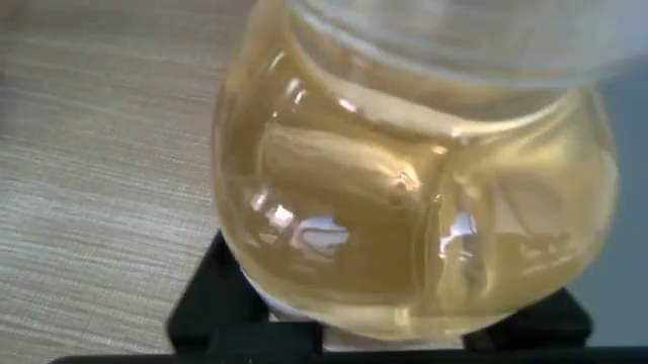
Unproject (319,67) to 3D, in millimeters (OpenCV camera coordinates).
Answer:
(-1, -73, 213)

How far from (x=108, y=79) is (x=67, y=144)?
6.6 centimetres

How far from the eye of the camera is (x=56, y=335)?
0.539ft

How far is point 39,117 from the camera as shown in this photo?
240mm

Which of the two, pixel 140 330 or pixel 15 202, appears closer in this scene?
pixel 140 330

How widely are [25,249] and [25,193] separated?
0.040 m

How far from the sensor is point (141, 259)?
18.3 cm

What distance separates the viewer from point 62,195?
20.5cm

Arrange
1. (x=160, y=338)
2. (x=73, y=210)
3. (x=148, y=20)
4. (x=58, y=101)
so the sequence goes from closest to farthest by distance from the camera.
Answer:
(x=160, y=338)
(x=73, y=210)
(x=58, y=101)
(x=148, y=20)

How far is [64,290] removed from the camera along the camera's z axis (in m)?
0.175

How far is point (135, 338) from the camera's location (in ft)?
0.535

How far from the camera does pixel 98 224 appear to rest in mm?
195

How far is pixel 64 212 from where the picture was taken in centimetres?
19.9

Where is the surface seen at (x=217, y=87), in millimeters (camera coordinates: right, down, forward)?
(-80, -71, 253)

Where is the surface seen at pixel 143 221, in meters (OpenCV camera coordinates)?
(-0.106, 0.025, 0.195)

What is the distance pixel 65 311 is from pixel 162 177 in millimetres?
87

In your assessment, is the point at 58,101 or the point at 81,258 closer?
the point at 81,258

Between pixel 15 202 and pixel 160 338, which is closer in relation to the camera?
pixel 160 338

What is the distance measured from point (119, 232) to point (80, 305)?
0.042 meters

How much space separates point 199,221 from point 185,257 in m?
0.022

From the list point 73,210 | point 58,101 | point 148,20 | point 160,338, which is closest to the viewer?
point 160,338

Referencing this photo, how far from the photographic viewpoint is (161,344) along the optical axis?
0.162 m

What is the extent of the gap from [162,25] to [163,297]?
0.249 metres
